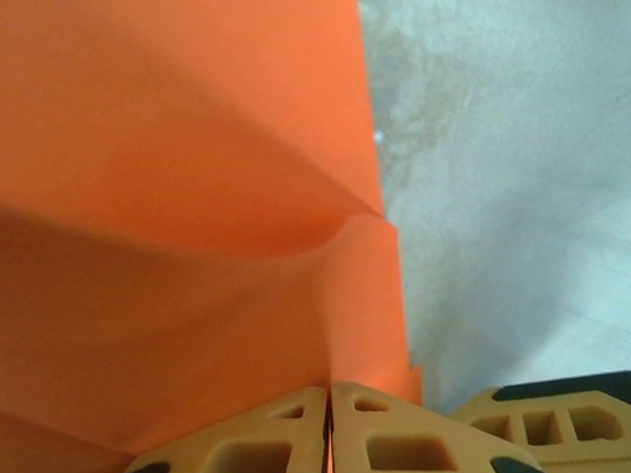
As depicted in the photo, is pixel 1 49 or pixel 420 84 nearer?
pixel 1 49

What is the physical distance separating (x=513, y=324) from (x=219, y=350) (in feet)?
0.377

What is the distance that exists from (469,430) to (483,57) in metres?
0.070

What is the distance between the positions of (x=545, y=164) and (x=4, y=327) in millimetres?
130

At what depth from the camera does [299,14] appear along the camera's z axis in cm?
6.3

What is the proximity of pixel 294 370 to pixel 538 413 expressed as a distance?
75 millimetres

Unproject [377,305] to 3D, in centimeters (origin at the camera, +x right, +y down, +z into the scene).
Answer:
(1.2, 1.3, 9.2)

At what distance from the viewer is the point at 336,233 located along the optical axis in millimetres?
78

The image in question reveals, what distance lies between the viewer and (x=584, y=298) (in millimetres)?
202

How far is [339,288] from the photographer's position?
8.2 centimetres

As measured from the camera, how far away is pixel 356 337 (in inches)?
3.58

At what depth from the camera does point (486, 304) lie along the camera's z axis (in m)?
0.134

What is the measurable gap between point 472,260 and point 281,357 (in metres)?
0.063

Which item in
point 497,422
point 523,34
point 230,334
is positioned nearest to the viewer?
point 230,334

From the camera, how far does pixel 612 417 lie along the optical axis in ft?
0.374

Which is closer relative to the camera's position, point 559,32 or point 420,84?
point 420,84

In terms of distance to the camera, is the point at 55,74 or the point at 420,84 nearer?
the point at 55,74

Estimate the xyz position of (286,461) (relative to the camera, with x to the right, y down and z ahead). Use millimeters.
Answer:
(-4, 33, 71)

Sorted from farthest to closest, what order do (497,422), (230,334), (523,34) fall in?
(497,422), (523,34), (230,334)

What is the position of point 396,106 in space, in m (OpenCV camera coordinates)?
(0.014, -0.022, 0.083)

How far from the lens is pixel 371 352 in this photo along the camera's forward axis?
3.80 inches

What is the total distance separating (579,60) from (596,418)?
0.093m

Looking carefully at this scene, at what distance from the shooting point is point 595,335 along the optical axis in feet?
0.776
